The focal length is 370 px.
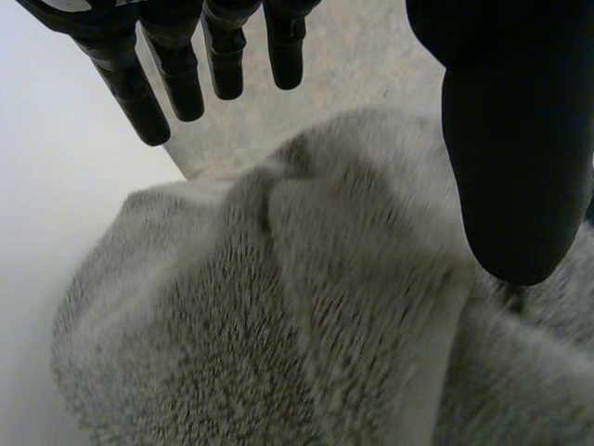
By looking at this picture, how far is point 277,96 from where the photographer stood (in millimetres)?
576

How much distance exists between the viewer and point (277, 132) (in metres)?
0.602

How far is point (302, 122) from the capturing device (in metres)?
0.602

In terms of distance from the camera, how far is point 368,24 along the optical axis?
55.4 centimetres

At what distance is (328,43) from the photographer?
556 mm

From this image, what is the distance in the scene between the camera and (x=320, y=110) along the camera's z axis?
598 mm

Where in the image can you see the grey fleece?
(279, 325)
